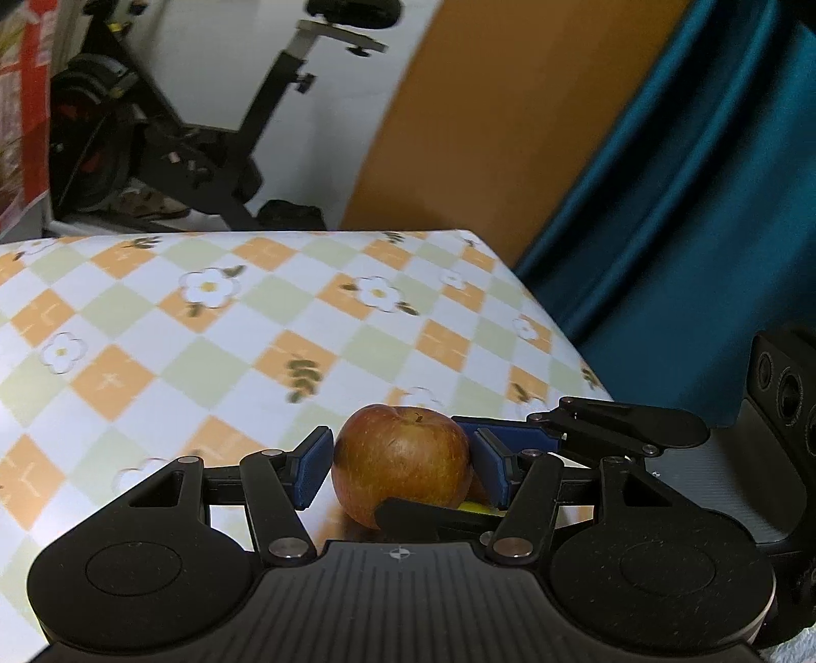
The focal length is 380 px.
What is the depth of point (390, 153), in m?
0.505
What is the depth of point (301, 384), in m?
0.296
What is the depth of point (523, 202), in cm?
55.9
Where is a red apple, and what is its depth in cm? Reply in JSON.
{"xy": [389, 452], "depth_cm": 13.3}
